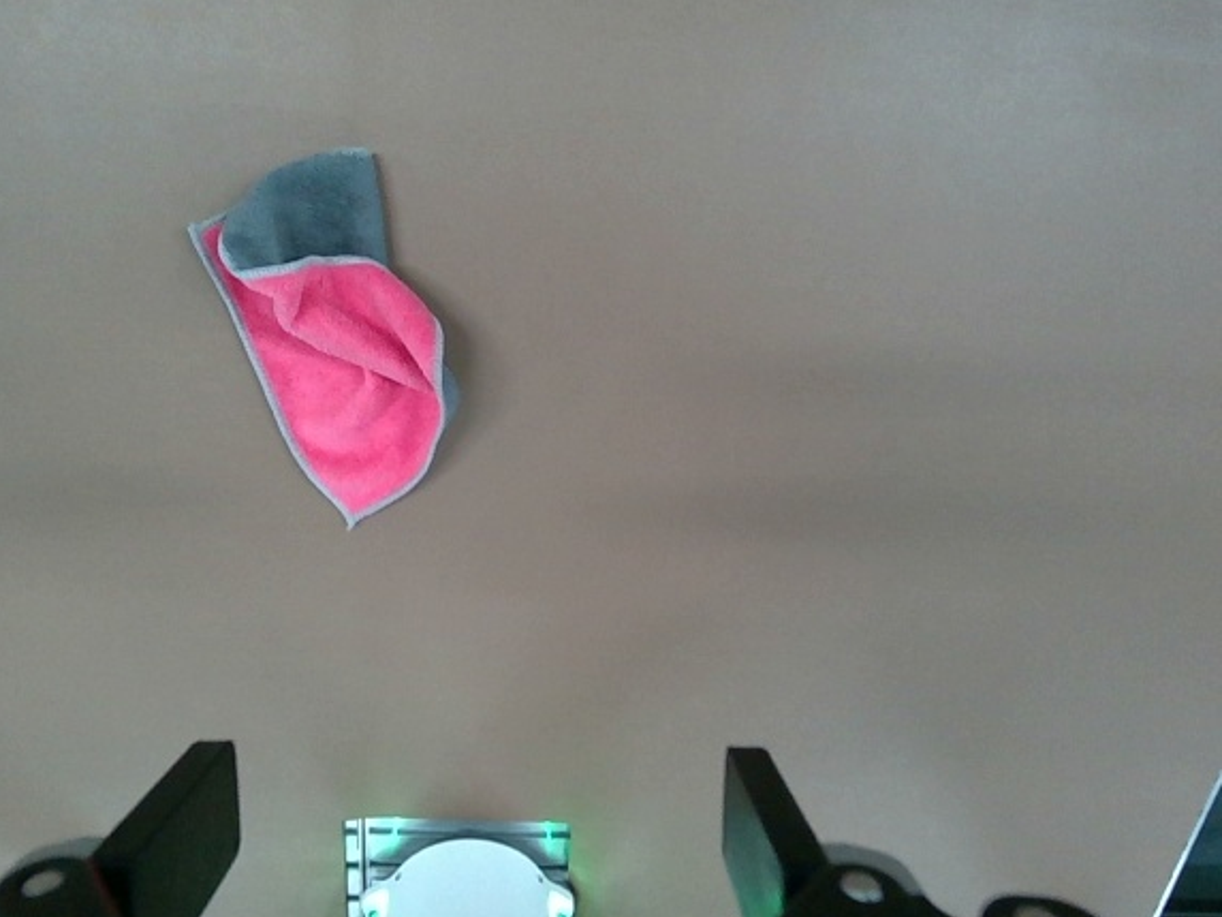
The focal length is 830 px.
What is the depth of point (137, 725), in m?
0.67
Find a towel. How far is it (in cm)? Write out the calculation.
Pixel: (340, 338)
Endpoints: (271, 174), (416, 486)
Size in pixels = √((416 - 271)² + (486 - 174)²) = 344 px
Actual size ≈ 22.3 cm
Depth = focal length × actual size / size in pixels = 830 × 22.3 / 344 = 53.8 cm
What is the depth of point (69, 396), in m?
0.57
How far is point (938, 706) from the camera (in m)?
0.69
